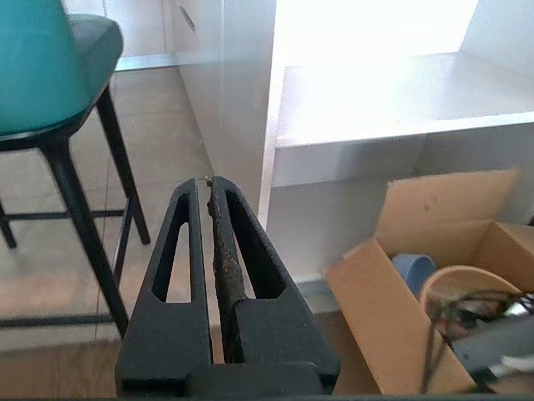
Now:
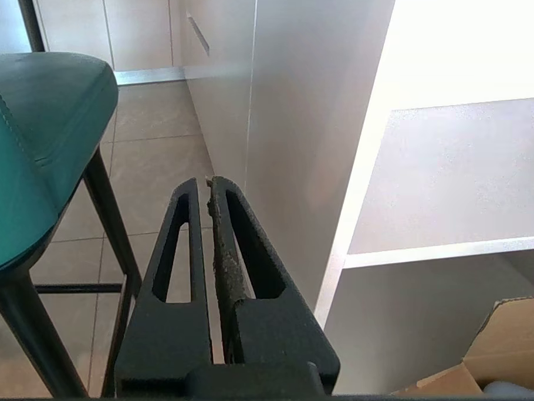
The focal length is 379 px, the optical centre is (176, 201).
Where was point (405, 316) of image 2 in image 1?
[346, 224]
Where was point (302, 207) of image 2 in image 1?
[252, 113]
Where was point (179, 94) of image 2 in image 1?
[171, 78]
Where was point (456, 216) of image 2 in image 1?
[355, 117]
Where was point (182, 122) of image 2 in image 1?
[175, 100]
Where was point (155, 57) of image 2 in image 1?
[150, 45]
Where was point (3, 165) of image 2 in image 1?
[66, 53]
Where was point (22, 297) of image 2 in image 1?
[64, 159]
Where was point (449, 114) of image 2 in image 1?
[371, 63]
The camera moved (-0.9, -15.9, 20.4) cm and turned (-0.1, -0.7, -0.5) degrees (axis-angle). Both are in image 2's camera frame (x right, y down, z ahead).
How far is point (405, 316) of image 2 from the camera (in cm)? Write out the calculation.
Match in image 1: (346, 224)
Lens distortion: small
Corrected for the turn = (346, 224) rotated by (0.1, 0.7, 0.5) degrees = (351, 225)
Parallax in y = 225 − 316 = -91 px
Pixels from centre = 225 − 201 = 24 px
Depth = (focal length × move down − pixels from centre × move ahead) / parallax = (379 × (-15.9) − 24 × 20.4) / (-91) = (-6026.1 − 489.6) / (-91) = -6515.7 / (-91) = 71.6 cm
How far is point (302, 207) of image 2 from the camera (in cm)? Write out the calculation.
Match in image 1: (252, 113)
Lens distortion: small
Corrected for the turn = (252, 113) rotated by (0.1, 0.7, 0.5) degrees = (258, 113)
Parallax in y = 113 − 207 = -94 px
Pixels from centre = 113 − 201 = -88 px
Depth = (focal length × move down − pixels from centre × move ahead) / parallax = (379 × (-15.9) − (-88) × 20.4) / (-94) = (-6026.1 − (-1795.2)) / (-94) = -4230.9 / (-94) = 45.0 cm
